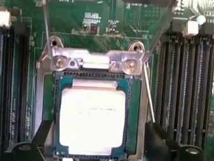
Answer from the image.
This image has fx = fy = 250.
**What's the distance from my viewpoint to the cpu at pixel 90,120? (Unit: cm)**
16.6

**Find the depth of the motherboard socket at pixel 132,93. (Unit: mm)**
173

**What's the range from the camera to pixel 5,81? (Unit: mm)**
161

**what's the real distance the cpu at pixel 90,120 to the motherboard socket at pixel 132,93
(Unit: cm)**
3.4

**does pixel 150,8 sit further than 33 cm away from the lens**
No.

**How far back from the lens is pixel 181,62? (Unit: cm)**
17.5

